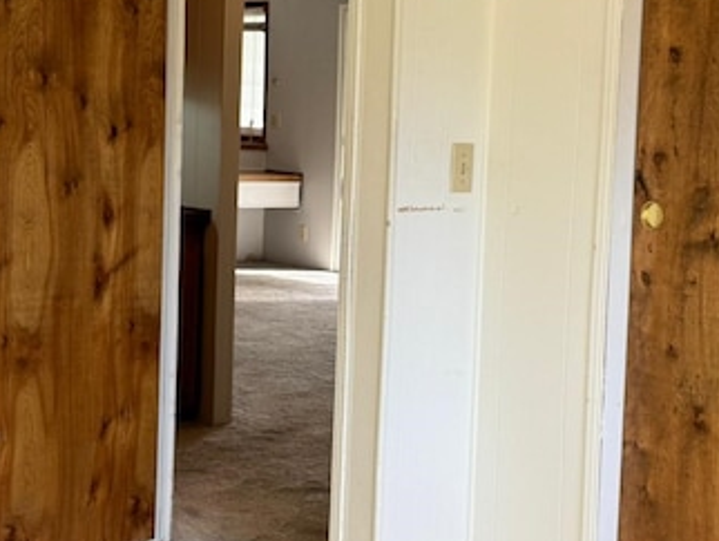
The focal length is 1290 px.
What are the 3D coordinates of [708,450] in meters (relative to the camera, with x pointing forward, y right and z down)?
(2.49, 0.68, 0.35)

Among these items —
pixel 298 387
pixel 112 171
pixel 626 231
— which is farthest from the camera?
pixel 298 387

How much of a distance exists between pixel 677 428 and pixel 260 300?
4988 mm

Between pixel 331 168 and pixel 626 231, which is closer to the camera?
pixel 626 231

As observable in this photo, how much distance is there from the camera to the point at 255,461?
4181mm

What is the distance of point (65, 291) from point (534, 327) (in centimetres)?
113

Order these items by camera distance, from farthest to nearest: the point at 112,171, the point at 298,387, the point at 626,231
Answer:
the point at 298,387 → the point at 112,171 → the point at 626,231

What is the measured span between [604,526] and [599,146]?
0.77m

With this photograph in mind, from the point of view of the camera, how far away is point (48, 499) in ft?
10.2

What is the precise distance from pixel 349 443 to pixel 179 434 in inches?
70.7

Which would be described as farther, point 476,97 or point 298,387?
point 298,387

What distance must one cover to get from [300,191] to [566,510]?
6.43 meters

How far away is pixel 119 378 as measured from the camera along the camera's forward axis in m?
3.23

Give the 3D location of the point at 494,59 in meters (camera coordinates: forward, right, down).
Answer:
(2.75, 0.29, -0.46)

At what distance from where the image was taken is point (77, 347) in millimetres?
3134

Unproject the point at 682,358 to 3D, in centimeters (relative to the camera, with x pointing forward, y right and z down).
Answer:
(253, 64, 18)

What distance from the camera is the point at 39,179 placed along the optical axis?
3004 mm

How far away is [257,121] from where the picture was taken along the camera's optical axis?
9335mm

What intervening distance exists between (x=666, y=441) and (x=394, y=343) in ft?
1.94

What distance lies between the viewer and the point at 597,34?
8.33ft

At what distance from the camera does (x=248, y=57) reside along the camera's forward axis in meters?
9.35

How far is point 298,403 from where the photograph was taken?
16.4 ft

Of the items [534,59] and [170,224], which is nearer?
[534,59]
